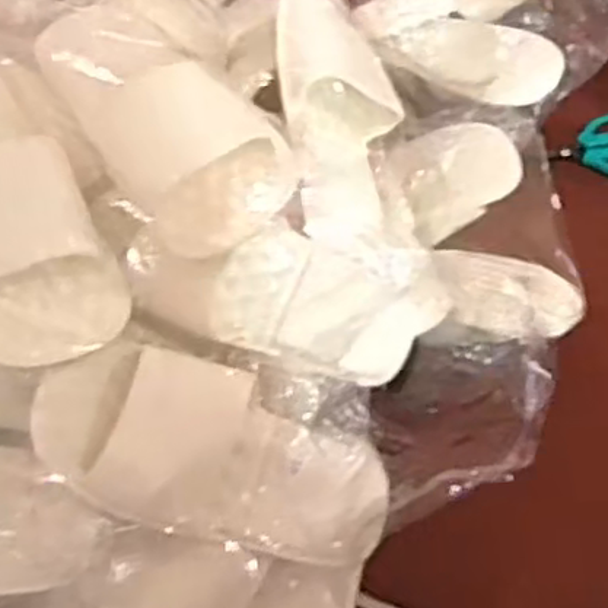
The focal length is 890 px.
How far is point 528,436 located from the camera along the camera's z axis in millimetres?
603

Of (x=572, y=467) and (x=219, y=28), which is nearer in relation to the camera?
(x=572, y=467)

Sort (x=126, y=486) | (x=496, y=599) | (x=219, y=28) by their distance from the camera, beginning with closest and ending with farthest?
(x=126, y=486), (x=496, y=599), (x=219, y=28)

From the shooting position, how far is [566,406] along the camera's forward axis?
0.726 metres

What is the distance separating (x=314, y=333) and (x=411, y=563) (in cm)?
18.9

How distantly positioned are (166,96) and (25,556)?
0.292 metres

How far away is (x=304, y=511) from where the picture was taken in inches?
21.86

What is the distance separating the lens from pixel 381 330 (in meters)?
0.633

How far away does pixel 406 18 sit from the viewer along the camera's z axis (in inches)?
36.33

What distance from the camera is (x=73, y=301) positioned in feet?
1.867

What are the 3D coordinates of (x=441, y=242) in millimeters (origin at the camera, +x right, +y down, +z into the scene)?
(119, -53, 761)

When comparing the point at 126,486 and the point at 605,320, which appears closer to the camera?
the point at 126,486

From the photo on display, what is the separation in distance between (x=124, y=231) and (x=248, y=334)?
0.359ft

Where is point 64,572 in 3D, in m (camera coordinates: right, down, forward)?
(-0.136, 0.154, 0.553)

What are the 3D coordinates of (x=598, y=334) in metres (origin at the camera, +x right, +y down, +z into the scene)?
(0.256, 0.027, 0.747)

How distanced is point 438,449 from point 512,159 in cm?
26.3

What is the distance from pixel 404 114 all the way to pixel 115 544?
1.320ft

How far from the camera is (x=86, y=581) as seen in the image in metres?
0.561

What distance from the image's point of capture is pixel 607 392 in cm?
73.5

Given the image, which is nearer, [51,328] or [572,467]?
[51,328]

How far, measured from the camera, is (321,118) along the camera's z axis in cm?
70.4

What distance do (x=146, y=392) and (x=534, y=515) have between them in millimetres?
329

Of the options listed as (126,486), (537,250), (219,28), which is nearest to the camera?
(126,486)
